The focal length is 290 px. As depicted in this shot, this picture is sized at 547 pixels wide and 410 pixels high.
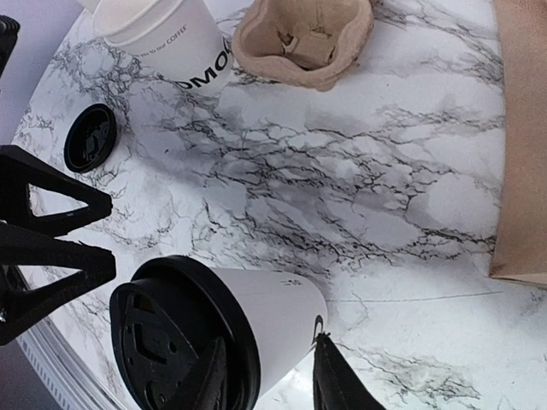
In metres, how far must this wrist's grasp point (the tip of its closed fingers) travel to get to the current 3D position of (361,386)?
0.038

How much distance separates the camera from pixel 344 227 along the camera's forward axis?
21.6 centimetres

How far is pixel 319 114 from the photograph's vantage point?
0.782 feet

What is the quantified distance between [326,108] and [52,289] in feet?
0.760

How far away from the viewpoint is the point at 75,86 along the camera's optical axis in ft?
1.247

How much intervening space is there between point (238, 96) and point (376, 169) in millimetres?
144

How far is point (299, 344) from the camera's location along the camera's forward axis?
0.452ft

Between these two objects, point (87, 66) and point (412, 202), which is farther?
point (87, 66)

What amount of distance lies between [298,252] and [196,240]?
0.092 m

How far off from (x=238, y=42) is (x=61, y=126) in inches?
13.21

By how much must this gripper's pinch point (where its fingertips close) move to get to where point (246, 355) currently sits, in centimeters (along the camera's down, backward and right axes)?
(0.6, -0.8, -0.9)

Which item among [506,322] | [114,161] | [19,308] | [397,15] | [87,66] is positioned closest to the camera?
[19,308]

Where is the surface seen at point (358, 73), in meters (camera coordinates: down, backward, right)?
(-0.113, -0.233, 0.080)

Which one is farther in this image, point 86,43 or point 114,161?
point 86,43

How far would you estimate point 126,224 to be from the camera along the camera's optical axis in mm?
286

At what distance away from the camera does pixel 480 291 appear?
0.172m

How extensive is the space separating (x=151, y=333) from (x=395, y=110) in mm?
228

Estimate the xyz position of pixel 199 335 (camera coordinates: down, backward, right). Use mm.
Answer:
(48, -98, -24)

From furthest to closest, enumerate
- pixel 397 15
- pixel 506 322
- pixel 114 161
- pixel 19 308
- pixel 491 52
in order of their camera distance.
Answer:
pixel 114 161
pixel 397 15
pixel 491 52
pixel 506 322
pixel 19 308

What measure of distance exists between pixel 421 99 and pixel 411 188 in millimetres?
78

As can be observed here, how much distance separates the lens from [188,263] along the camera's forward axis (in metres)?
0.118

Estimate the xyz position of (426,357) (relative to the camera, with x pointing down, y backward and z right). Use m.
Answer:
(0.115, -0.177, 0.118)

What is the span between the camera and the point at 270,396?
20.7 centimetres

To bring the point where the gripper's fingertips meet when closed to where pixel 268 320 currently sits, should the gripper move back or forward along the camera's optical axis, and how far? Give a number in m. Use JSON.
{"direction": "forward", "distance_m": 0.027}

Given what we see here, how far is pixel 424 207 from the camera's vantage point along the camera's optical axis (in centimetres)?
19.8

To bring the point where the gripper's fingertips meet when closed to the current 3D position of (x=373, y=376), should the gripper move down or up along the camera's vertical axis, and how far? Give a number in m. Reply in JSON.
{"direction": "down", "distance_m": 0.079}

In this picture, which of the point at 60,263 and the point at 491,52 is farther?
the point at 491,52
